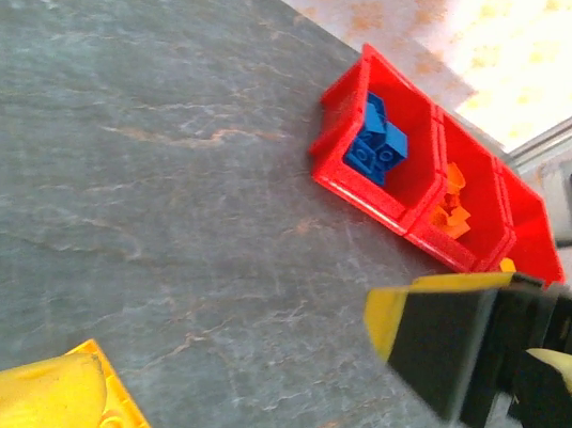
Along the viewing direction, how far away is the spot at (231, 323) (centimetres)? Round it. 31cm.
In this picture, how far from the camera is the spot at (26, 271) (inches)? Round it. 10in.
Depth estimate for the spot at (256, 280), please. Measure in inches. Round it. 13in.
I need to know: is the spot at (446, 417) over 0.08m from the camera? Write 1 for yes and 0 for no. 1
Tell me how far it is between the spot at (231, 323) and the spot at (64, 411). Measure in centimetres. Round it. 23cm.
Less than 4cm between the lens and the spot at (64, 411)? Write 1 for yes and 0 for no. 0
